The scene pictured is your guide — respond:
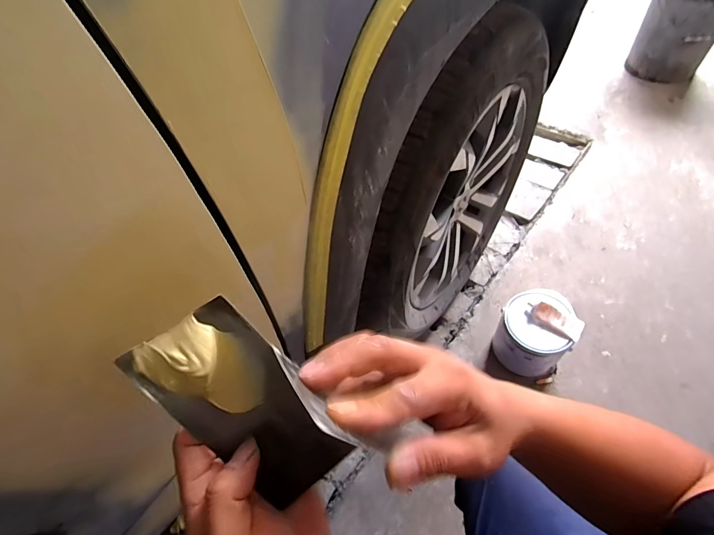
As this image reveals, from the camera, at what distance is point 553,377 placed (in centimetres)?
94.1

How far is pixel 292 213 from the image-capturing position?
0.337m

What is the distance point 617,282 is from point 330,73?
3.593ft

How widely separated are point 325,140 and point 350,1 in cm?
9.9

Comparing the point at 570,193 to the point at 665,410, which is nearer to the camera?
the point at 665,410

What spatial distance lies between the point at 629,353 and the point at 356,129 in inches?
38.52

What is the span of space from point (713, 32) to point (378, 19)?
184.2 centimetres

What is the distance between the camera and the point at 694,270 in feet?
3.551

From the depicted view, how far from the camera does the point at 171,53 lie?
0.201 meters

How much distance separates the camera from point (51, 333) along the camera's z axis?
0.757ft

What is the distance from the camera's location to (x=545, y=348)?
837mm

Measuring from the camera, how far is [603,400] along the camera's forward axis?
89.1cm

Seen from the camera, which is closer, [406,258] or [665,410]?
[406,258]

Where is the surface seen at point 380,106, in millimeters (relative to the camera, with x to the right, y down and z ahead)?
(21, -143, 337)

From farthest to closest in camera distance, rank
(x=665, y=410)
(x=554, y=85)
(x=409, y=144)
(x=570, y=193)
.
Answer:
(x=554, y=85), (x=570, y=193), (x=665, y=410), (x=409, y=144)

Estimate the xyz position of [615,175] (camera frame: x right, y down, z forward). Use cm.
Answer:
(89.9, -32.0, 132.5)

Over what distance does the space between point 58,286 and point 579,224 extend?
52.29 inches

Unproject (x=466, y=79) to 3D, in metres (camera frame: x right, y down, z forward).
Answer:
(0.154, -0.263, 0.534)

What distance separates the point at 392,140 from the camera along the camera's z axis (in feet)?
1.233

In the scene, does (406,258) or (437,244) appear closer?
(406,258)

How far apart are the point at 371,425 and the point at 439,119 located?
1.484 feet

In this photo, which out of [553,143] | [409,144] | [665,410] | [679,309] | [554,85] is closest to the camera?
[409,144]

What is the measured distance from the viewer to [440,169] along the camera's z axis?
561 mm
